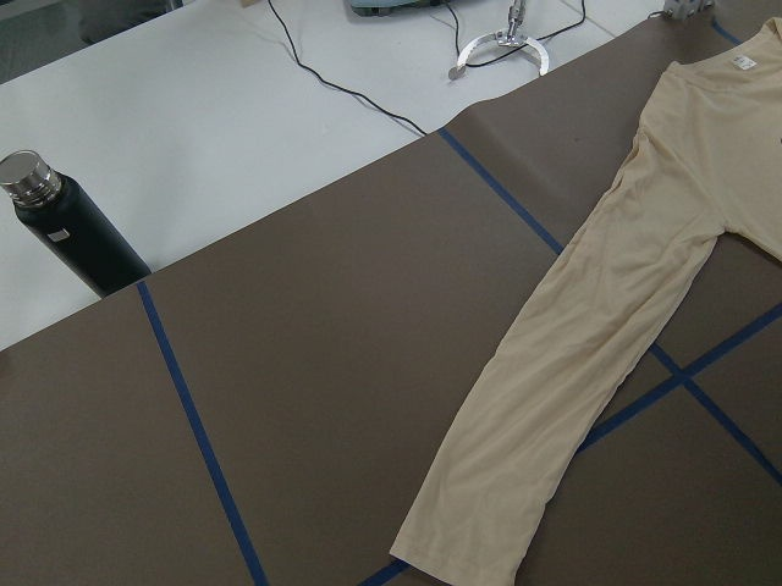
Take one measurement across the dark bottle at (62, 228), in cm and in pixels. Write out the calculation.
Actual size ≈ 6.7 cm
Endpoints: (46, 245), (91, 201)
Size in pixels = sqrt((91 - 46)^2 + (245 - 201)^2) = 63 px
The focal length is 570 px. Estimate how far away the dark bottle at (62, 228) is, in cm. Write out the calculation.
Depth = focal length * actual size / size in pixels = 570 * 6.7 / 63 = 60.6 cm
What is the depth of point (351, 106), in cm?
91.1
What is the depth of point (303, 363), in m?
0.562
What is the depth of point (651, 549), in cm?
44.4
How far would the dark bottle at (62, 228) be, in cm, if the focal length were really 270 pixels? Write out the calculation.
Depth = focal length * actual size / size in pixels = 270 * 6.7 / 63 = 28.7 cm
